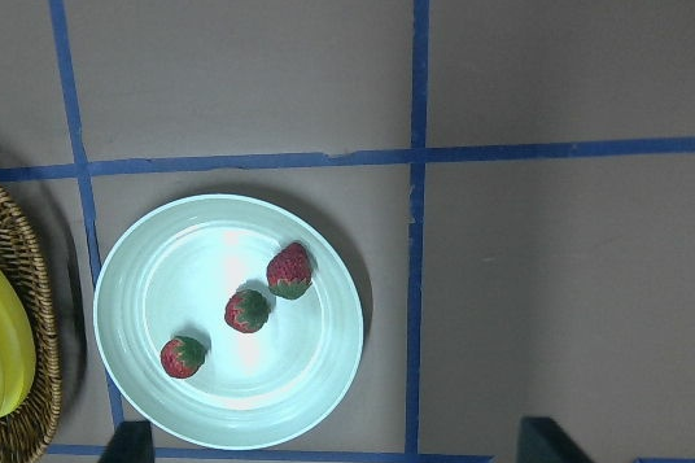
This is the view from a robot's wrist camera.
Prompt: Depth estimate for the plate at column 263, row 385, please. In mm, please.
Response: 470 millimetres from the camera.

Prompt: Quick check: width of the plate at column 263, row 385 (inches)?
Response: I'd put it at 7.7 inches.

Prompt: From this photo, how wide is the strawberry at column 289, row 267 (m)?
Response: roughly 0.035 metres

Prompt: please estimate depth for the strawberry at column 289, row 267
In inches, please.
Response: That's 16.0 inches.

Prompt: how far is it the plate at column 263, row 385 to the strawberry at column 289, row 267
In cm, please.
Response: Straight line: 11.2 centimetres.

